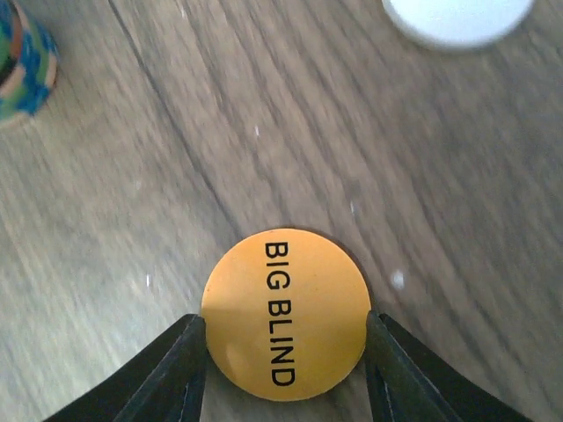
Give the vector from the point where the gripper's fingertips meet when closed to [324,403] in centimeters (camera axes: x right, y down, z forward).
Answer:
(1.1, 2.0, 0.2)

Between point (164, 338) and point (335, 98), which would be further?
point (335, 98)

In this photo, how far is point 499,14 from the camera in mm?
102

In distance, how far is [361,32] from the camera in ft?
0.34

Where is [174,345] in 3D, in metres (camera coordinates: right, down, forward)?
(-0.022, 0.028, 0.072)

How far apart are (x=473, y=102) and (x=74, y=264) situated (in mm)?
129

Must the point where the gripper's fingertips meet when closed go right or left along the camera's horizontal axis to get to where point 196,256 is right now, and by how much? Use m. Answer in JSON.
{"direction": "left", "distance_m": 0.026}

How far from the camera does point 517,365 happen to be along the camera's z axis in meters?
0.10

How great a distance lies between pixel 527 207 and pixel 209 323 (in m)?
0.10

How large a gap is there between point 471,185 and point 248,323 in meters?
0.08

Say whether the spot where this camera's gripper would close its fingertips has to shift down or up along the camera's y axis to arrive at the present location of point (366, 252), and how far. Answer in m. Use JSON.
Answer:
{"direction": "up", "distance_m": 0.022}

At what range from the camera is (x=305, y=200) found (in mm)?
101

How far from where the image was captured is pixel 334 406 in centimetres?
9.7

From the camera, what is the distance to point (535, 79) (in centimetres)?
10.3

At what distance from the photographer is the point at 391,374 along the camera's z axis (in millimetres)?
73

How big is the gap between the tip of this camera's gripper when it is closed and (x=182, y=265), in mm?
36

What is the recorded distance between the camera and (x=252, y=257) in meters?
0.09

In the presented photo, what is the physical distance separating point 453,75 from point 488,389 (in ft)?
0.30

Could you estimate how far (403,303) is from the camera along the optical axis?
0.10 m

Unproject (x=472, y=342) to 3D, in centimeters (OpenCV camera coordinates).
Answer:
(5.6, 3.8, 9.8)

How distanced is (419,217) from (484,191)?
0.069ft

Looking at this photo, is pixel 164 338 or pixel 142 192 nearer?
pixel 164 338

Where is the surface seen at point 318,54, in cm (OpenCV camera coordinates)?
(1.2, -4.8, 10.4)

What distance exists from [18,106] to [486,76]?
0.14 m
